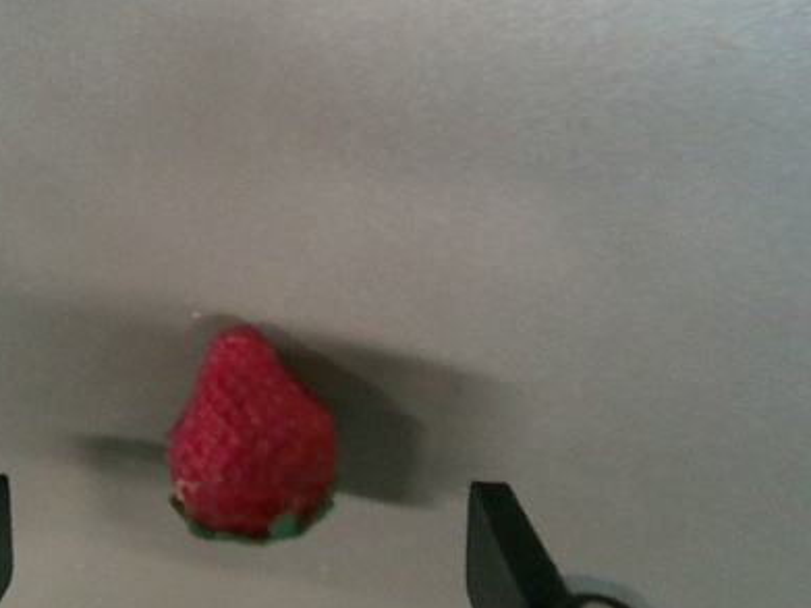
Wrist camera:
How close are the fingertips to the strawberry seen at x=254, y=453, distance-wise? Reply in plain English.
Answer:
Straight-line range from the fingertips to the strawberry seen at x=254, y=453: 1.4 in.
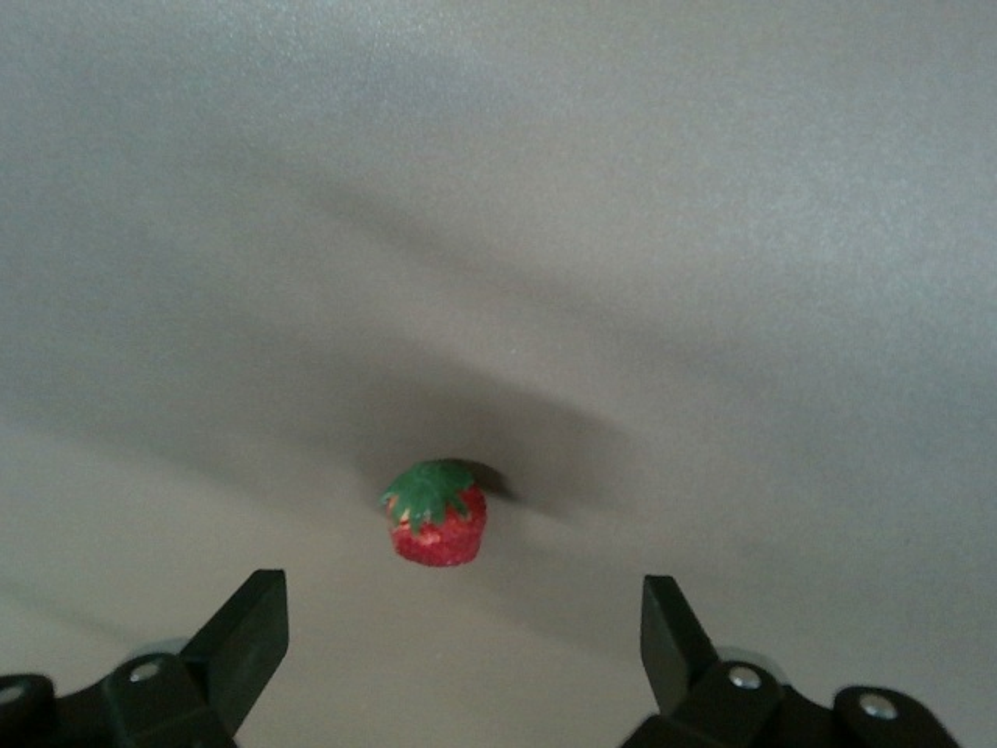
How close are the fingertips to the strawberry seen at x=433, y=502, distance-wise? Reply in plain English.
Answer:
Straight-line range from the fingertips to the strawberry seen at x=433, y=502: 1.3 in.
